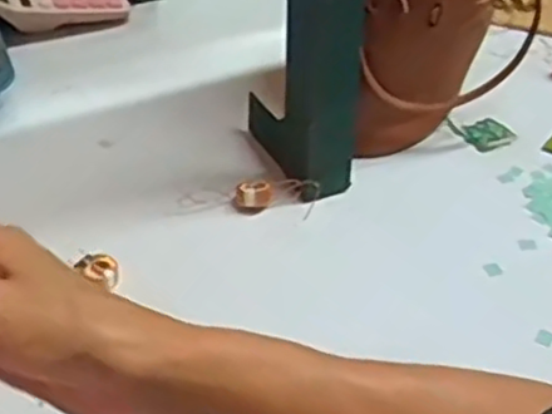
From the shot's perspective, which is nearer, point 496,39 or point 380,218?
point 380,218

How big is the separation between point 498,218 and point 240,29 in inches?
15.01

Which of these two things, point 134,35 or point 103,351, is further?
point 134,35

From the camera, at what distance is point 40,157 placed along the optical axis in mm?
659

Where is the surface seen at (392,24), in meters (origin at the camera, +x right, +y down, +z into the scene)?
(0.083, -0.131, 0.593)

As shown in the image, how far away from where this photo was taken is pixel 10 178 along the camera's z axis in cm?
64.5

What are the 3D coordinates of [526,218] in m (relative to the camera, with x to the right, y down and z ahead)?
(0.187, 0.009, 0.613)

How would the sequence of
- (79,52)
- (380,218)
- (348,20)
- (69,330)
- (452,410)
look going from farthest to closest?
(79,52) → (380,218) → (348,20) → (452,410) → (69,330)

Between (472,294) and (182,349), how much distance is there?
0.950 ft

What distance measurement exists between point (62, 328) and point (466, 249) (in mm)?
334

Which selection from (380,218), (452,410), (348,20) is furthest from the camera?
(380,218)

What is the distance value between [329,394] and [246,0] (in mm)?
649

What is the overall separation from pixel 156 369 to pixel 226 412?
0.118ft

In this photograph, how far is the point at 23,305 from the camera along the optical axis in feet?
1.05

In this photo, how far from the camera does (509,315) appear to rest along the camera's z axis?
0.55 metres

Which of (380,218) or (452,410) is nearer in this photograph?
(452,410)

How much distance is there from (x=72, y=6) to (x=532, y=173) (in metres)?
0.47

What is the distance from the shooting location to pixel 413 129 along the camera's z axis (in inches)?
26.47

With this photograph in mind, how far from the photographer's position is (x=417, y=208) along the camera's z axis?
23.88 inches

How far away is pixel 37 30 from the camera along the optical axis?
81.0 cm

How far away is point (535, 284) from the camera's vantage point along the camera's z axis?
56.0cm

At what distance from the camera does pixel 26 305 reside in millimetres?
321

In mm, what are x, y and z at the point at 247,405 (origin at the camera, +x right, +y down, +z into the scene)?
(-11, 81, 340)
